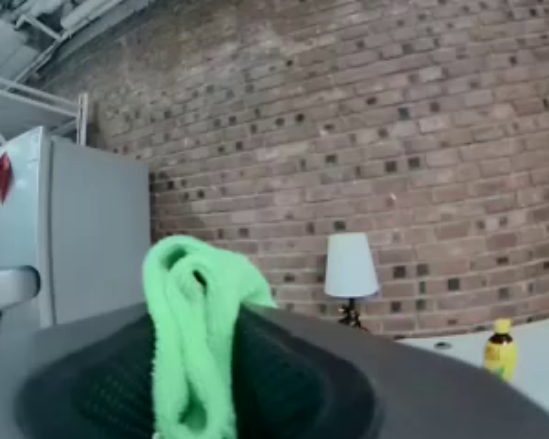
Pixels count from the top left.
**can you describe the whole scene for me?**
a bright green cloth is up close in front of the camera, with a dark, blurry shape around it. behind it there's a brick wall, a lamp with a white shade, and a yellow bottle on a white surface to the right. a tall pale cabinet or fridge stands on the left.

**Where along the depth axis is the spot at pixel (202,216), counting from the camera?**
116.3 cm

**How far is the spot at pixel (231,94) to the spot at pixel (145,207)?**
64.5 cm

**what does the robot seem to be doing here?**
it looks like the gripper is holding or moving a bright green cloth.

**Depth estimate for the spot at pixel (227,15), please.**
111.0 cm

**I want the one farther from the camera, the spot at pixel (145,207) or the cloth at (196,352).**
The spot at pixel (145,207)

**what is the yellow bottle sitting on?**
a white surface

